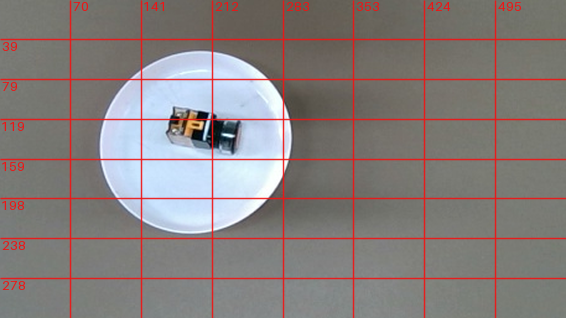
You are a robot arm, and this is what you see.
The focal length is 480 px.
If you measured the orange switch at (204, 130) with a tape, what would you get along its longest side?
6.6 cm
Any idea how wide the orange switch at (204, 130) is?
3.4 cm
